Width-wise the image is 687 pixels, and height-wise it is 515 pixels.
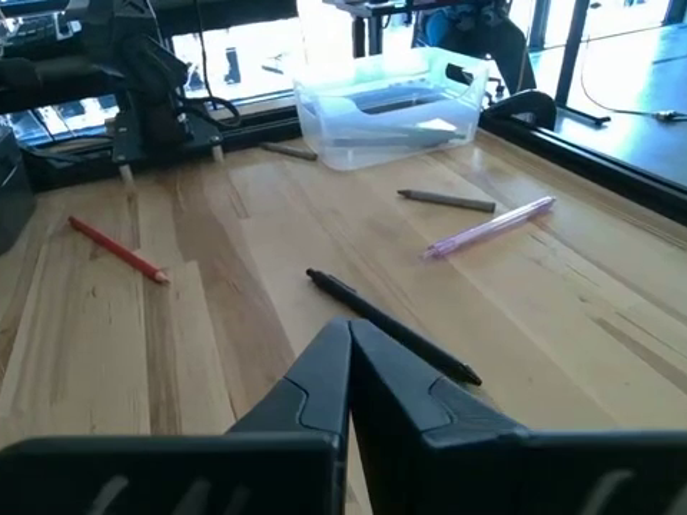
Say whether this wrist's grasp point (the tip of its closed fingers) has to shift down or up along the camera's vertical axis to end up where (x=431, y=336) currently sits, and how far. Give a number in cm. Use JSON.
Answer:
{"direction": "down", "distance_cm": 3.0}

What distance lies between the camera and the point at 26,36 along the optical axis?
827mm

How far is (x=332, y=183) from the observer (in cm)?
47.3

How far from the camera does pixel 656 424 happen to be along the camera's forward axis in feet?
0.778

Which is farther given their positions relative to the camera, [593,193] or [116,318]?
[593,193]

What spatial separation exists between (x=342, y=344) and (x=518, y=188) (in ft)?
1.316

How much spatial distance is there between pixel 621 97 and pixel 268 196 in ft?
11.303

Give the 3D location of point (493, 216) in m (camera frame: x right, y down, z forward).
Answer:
(0.127, -0.035, 0.408)

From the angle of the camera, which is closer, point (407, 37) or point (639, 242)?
point (639, 242)

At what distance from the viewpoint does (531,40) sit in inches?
146.70

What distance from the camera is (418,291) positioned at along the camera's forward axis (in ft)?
1.075

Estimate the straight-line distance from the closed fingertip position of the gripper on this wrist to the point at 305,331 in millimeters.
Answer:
193

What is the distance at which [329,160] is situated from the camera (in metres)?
0.499

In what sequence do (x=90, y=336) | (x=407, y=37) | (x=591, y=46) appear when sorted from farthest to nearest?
(x=591, y=46) > (x=407, y=37) > (x=90, y=336)

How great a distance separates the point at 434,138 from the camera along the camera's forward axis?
0.513 m

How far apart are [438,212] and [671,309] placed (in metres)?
0.181

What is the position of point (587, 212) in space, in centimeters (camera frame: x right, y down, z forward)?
(20.4, -3.8, 40.5)

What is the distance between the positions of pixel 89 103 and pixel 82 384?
70.3 cm

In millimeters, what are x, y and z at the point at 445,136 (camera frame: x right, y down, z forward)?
(111, -133, 518)

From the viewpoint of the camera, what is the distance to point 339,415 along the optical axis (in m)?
0.063

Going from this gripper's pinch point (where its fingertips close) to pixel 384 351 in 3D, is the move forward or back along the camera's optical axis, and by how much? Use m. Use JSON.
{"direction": "back", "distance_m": 0.023}

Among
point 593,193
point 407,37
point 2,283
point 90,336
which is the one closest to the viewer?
point 90,336

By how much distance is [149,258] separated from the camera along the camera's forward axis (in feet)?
1.236

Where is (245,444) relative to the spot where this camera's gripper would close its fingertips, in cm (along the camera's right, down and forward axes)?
(-0.9, -0.4, -7.5)

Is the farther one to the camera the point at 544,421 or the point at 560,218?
the point at 560,218

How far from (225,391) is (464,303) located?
0.538ft

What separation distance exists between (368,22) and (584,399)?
8.270 ft
